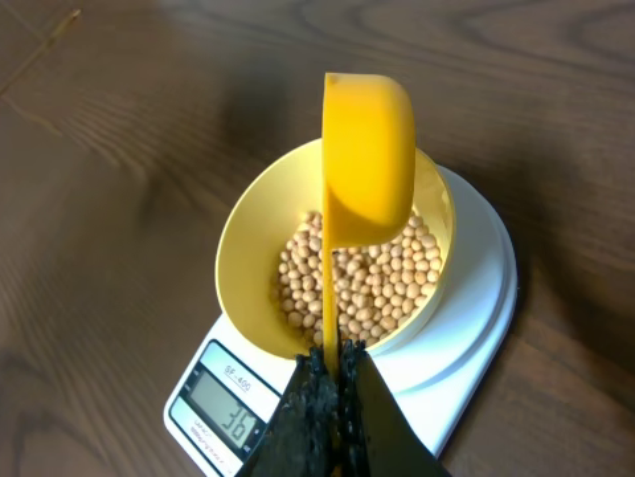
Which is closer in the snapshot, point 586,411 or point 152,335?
point 586,411

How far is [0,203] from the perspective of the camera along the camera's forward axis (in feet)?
1.738

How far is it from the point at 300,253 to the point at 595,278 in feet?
0.516

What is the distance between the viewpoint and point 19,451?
324 millimetres

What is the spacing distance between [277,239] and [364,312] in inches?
2.70

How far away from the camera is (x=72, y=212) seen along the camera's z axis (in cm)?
45.3

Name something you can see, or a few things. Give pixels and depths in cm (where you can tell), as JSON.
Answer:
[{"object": "bowl", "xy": [250, 252], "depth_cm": 23.6}, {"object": "bright yellow scoop", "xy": [364, 166]}, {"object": "scale", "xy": [478, 298], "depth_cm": 20.4}]

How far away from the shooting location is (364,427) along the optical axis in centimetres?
6.4

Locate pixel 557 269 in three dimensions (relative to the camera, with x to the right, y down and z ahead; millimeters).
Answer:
(131, 17, 231)

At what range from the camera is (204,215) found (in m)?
0.366

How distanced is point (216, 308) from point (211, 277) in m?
0.027

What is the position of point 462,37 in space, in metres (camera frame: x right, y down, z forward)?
(0.118, -0.163, 0.344)

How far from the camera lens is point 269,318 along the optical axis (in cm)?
22.2

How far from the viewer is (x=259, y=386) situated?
245 millimetres

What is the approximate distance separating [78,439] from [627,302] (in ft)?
1.170

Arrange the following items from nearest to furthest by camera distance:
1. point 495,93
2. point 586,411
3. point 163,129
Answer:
point 586,411, point 495,93, point 163,129

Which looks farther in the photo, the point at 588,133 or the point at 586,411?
the point at 588,133

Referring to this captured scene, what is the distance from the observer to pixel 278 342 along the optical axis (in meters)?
0.207
